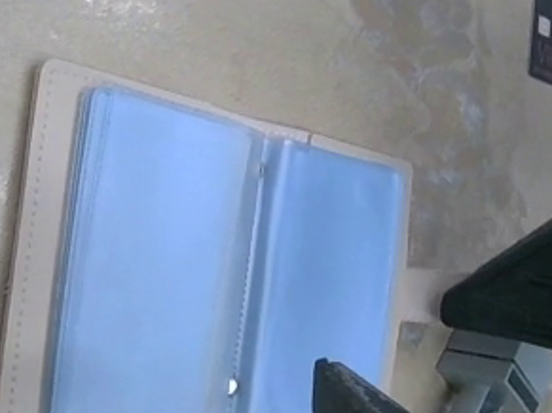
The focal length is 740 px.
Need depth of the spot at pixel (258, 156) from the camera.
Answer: About 246 millimeters from the camera.
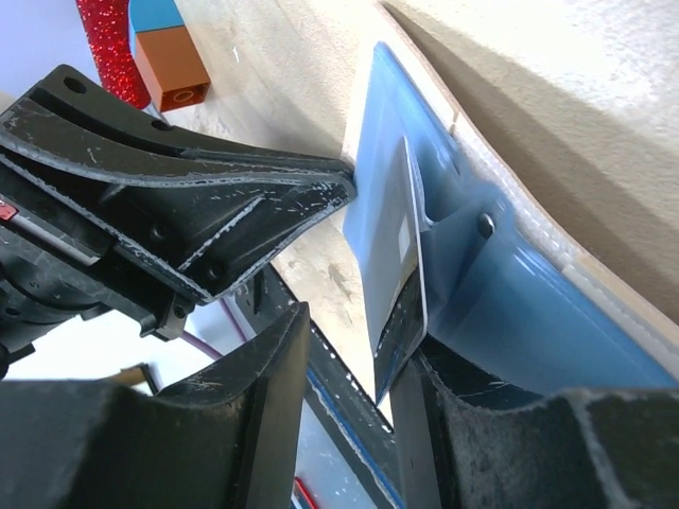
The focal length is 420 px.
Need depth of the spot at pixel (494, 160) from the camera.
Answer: About 111 millimeters from the camera.
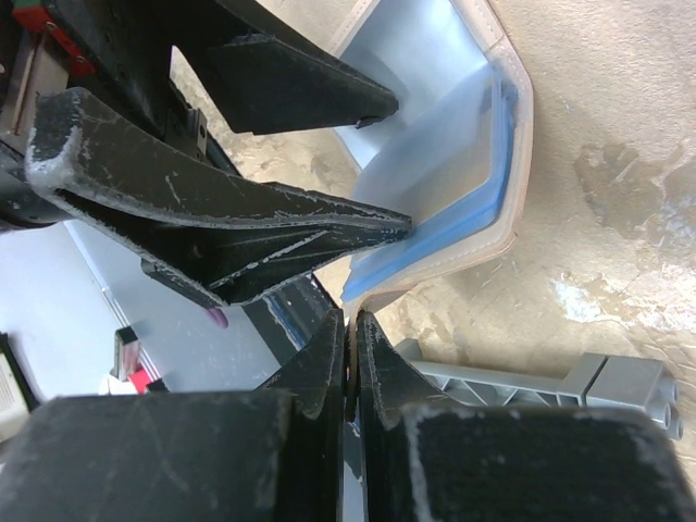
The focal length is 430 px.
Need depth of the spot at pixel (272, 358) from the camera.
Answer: About 387 millimeters from the camera.
